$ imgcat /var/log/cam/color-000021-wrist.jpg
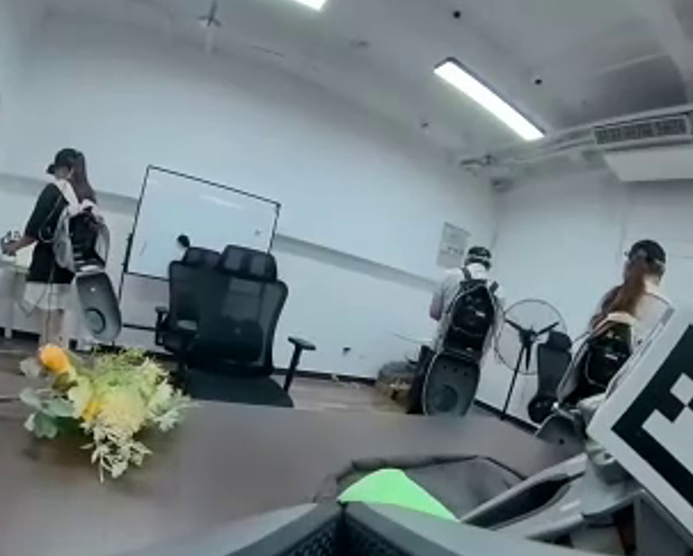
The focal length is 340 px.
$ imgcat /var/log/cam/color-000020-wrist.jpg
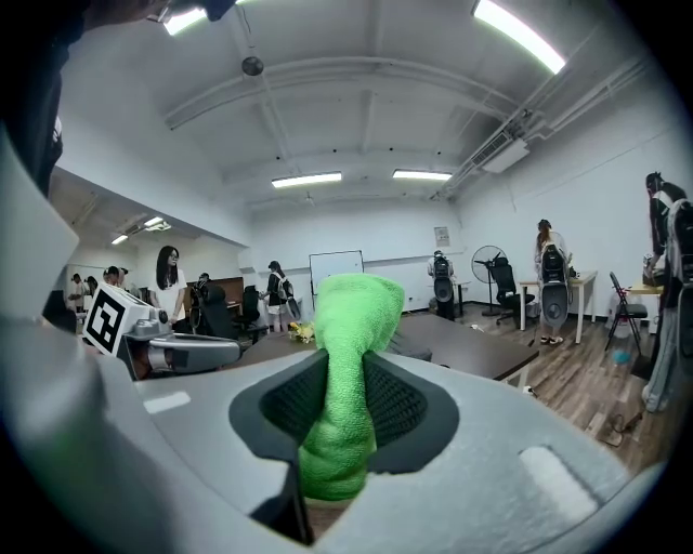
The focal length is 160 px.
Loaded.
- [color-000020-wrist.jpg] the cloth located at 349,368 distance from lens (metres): 0.09
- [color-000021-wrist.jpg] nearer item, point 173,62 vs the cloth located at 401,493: cloth located at 401,493
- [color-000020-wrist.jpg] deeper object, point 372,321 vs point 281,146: point 281,146
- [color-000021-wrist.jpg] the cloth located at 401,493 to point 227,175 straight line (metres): 3.35
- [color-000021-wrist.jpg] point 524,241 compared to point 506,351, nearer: point 506,351
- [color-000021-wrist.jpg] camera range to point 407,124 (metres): 3.91
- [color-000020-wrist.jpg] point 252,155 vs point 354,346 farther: point 252,155
